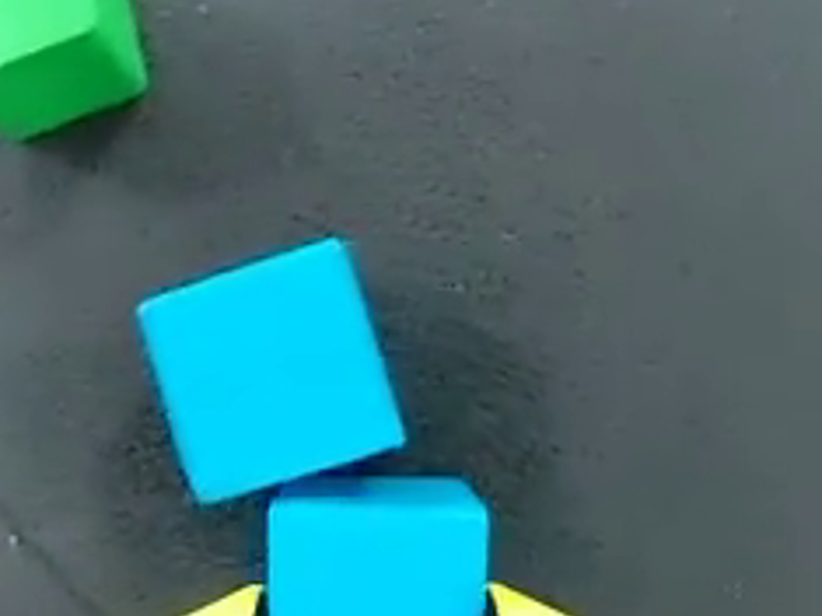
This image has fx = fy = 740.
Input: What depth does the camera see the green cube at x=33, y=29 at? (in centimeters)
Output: about 10.5 cm
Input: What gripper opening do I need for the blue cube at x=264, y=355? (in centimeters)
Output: about 3.1 cm
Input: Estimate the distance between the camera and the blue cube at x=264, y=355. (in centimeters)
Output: about 10.2 cm
